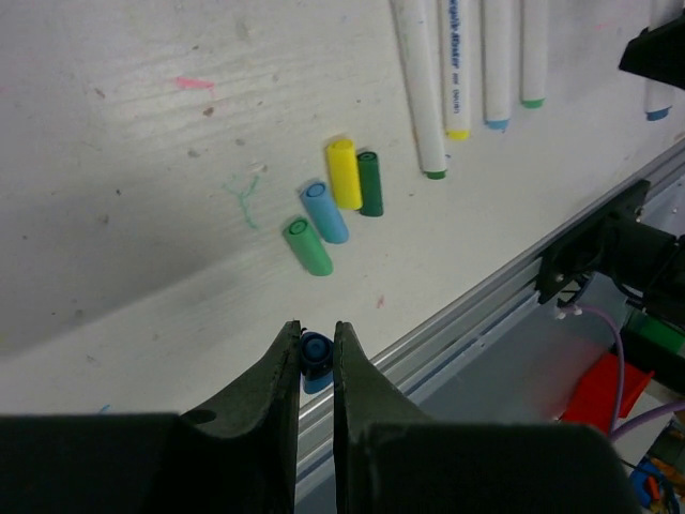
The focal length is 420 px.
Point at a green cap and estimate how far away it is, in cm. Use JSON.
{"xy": [301, 236], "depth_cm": 18.5}
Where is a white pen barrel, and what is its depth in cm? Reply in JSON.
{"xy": [420, 53], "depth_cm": 17.9}
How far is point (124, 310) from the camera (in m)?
0.156
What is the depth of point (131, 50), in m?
0.121
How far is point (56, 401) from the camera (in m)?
0.156
